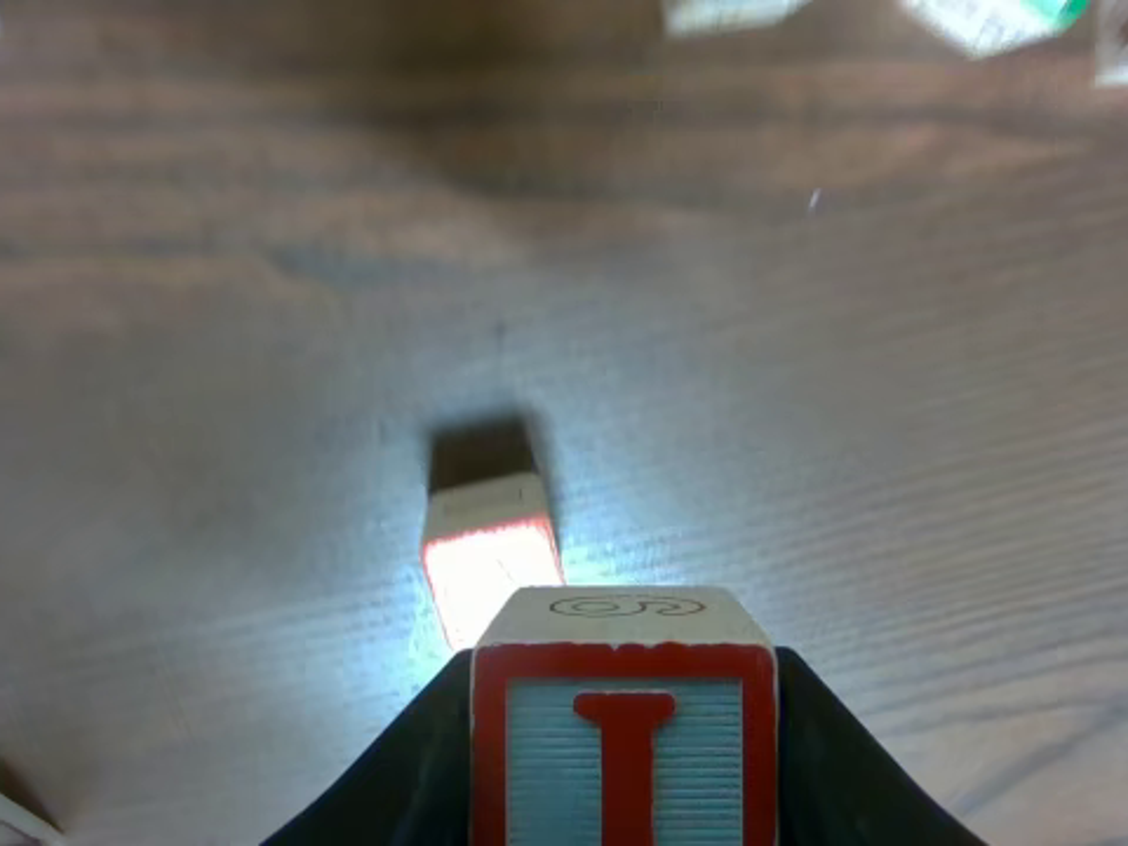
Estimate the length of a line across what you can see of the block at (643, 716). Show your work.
Physical size: about 2.9 cm
Opposite edges: (473, 716), (776, 716)
Size in pixels = 776 - 473 = 303 px
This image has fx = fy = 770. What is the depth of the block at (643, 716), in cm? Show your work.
Depth = focal length * physical size / size in pixels = 770 * 2.9 / 303 = 7.4 cm
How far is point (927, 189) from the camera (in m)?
0.195
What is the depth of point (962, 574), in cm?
23.0
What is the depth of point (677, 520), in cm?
21.0
